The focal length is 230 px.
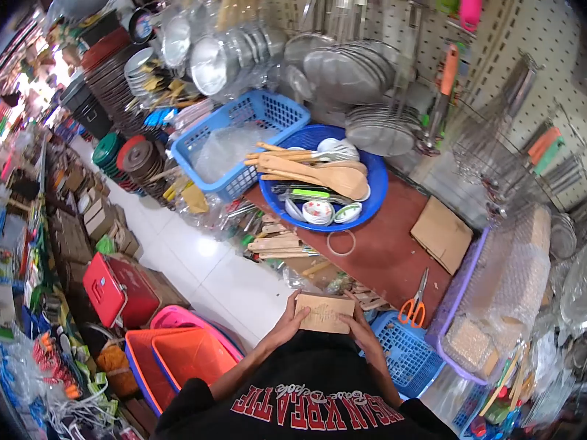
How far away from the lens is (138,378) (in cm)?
58.7

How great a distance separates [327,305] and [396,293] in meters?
0.255

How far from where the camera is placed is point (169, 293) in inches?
49.15

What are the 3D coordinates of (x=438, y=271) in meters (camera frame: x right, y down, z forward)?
(0.457, 0.162, 0.593)

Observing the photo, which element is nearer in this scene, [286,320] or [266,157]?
[286,320]

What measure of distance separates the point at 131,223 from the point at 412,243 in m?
2.169

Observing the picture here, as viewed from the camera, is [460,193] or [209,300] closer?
[460,193]

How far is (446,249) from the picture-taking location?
0.573 meters

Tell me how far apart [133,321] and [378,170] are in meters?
1.328

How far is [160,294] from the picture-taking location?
3.692 feet

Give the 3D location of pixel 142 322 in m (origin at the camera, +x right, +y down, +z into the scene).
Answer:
(-0.863, 0.582, 0.978)

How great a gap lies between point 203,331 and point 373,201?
47.10 inches

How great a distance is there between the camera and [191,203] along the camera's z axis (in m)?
1.052

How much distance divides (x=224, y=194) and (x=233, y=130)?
27.6 cm

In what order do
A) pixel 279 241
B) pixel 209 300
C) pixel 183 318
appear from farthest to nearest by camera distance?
pixel 209 300
pixel 183 318
pixel 279 241

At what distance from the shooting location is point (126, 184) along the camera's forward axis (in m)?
1.450

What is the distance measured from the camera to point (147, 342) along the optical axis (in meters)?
0.777

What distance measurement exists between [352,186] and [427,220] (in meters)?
0.255

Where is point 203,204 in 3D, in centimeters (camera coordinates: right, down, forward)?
(-44.2, -7.7, 105.2)

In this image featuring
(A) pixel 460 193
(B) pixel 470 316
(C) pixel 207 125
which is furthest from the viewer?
(C) pixel 207 125

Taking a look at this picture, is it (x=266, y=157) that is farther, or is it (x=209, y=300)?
(x=209, y=300)

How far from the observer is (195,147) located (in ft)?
2.458

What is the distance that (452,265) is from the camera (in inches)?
22.05
